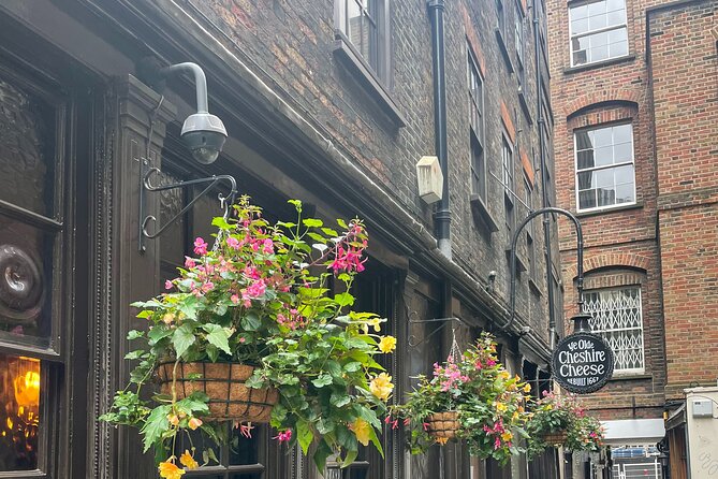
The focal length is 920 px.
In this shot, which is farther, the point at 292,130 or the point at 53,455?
the point at 292,130

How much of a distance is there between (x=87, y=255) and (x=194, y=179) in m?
0.72

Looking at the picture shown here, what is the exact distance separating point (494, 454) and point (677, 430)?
11.9m

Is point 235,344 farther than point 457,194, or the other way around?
point 457,194

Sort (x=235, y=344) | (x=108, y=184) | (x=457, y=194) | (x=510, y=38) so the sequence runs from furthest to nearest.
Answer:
(x=510, y=38), (x=457, y=194), (x=108, y=184), (x=235, y=344)

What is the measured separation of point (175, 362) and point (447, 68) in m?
7.13

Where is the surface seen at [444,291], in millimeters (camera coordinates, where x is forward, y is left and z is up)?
(8688, -810, -491)

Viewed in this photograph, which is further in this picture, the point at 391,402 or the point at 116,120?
the point at 391,402

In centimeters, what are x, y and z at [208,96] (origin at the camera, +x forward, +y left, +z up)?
(428, 70, 67)

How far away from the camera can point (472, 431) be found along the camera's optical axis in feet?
20.8

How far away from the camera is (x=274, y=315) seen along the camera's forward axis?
117 inches

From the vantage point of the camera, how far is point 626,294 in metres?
20.5

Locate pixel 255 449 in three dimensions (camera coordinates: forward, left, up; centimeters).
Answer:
(493, 55, -112)

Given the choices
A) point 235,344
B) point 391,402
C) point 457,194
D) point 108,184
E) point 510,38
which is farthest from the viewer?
point 510,38

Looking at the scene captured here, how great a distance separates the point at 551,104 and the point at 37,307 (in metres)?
19.5

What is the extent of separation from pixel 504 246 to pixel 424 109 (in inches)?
182

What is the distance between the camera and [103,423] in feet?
11.0

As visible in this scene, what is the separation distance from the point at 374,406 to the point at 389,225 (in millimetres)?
3255

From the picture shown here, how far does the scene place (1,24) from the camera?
3082 millimetres

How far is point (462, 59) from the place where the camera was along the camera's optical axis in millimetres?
10367

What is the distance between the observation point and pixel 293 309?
10.0 ft

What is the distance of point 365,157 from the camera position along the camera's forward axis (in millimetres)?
6805

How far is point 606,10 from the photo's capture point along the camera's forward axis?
22469 mm
